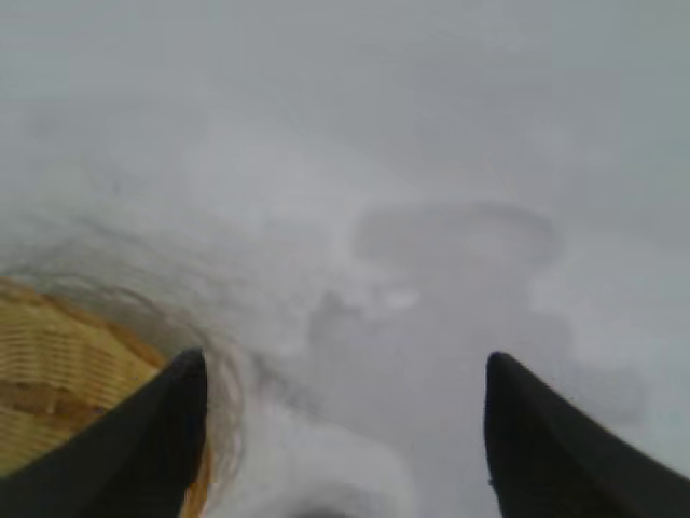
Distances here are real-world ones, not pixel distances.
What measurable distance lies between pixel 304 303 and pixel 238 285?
3.4 cm

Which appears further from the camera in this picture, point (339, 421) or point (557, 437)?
point (339, 421)

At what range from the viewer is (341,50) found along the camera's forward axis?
27.5 cm

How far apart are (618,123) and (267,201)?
0.17m

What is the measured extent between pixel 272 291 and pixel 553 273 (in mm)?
130

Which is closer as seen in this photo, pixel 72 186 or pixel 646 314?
pixel 646 314

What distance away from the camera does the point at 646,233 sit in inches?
9.49

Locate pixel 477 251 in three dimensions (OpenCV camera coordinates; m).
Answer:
(0.059, 0.002, 0.253)

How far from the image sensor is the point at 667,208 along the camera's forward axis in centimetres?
24.1

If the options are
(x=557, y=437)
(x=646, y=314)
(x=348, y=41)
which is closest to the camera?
(x=557, y=437)

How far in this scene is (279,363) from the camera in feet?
0.86

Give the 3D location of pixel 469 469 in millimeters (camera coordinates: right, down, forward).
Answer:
(53, 97, 244)

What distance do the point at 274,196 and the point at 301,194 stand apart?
14 mm

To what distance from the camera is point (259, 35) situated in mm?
284

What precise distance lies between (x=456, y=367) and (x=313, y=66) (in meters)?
0.16

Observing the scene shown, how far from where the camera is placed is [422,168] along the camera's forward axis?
0.858ft

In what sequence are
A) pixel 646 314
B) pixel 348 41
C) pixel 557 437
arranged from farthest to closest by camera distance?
pixel 348 41
pixel 646 314
pixel 557 437

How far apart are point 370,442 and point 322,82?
0.17 metres

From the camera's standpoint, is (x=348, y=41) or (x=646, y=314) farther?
(x=348, y=41)

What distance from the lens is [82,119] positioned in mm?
296

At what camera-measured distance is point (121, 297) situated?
0.28 metres

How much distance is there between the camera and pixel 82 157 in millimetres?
293

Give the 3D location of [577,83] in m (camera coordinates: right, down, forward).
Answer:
(0.104, -0.074, 0.253)
